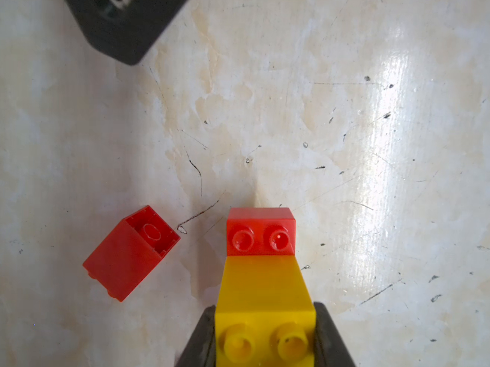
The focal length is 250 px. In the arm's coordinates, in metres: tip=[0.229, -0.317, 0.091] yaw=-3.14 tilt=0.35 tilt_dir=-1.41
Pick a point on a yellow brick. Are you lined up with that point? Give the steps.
Yellow brick: pixel (265, 316)
Spot straight below the gripper: (259, 322)
Gap right in the picture ≈ 0.002 m
Gap up in the picture ≈ 0.014 m
Picture right, in the arm's axes = (cos(yaw), sin(yaw)) = (cos(-3.14), sin(-3.14)) = (-1.000, -0.002)
Picture up, in the arm's axes = (-sin(yaw), cos(yaw)) = (0.002, -1.000)
Move = gap right × picture right + gap up × picture up = 0.002 × (-1.000, -0.002) + 0.014 × (0.002, -1.000) = (-0.002, -0.014) m
New position = tip + move = (0.229, -0.317) + (-0.002, -0.014) = (0.227, -0.331) m
Length of the move = √((-0.002)² + (-0.014)²) = 0.014 m
Lined up (within 0.02 m)? 0.014 < 0.02, so yes
